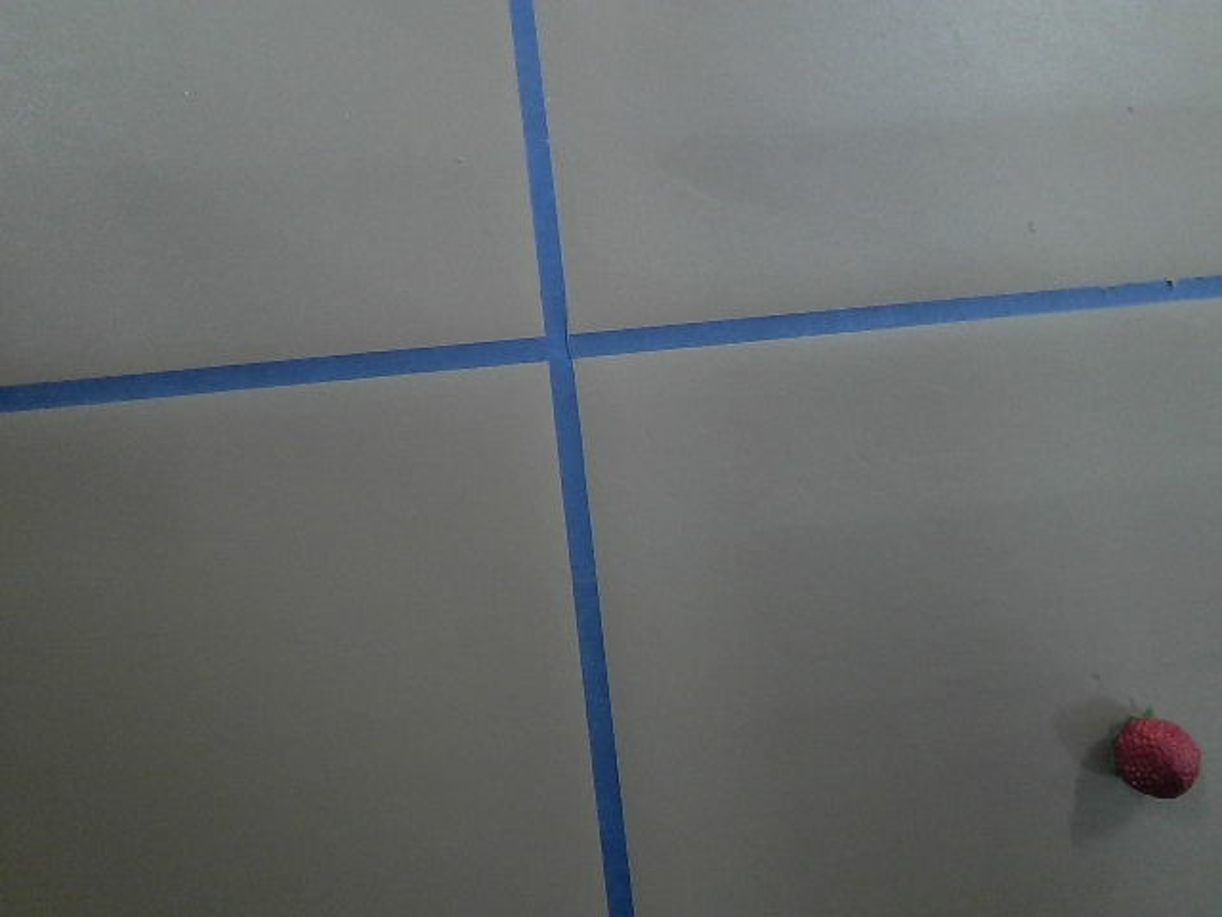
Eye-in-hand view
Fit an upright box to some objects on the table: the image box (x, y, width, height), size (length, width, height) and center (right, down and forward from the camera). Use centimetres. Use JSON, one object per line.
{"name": "red strawberry", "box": [1113, 716, 88, 83], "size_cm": [2.9, 2.2, 2.7], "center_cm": [21.3, 11.7, 35.0]}

